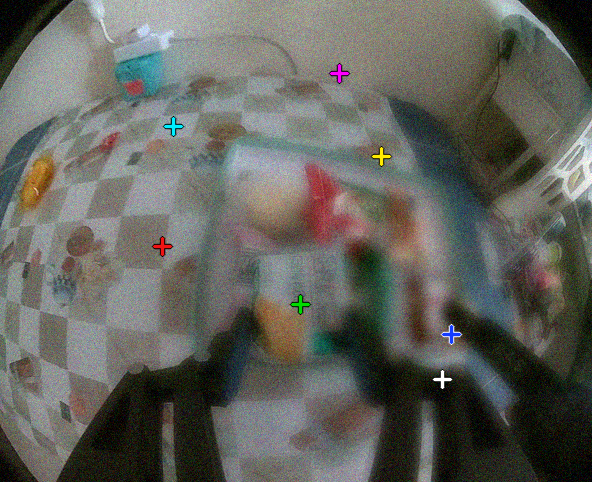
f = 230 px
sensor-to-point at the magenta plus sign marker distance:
36.2 centimeters
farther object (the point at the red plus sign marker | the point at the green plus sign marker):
the point at the red plus sign marker
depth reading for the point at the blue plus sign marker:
14.3 centimeters
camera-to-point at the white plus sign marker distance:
6.2 centimeters
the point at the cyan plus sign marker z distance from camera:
25.9 centimeters
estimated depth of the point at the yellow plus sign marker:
30.4 centimeters
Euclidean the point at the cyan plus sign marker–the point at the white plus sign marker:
38.4 centimeters
